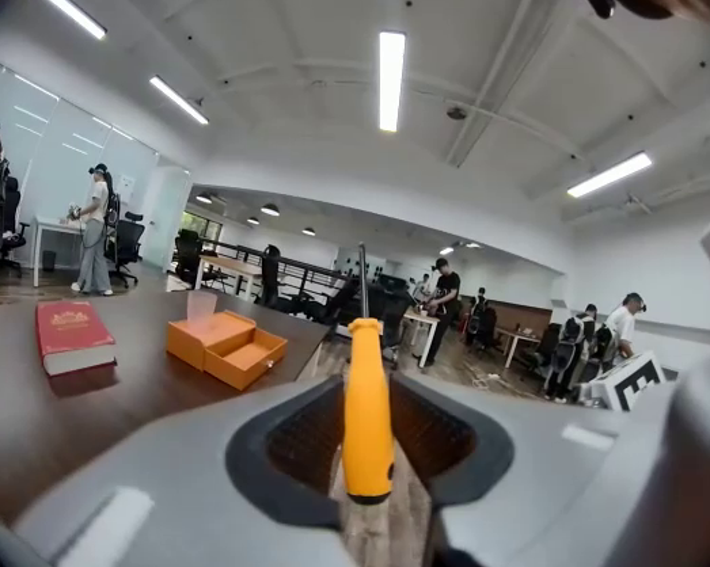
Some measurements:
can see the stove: no
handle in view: yes
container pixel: column 227, row 346
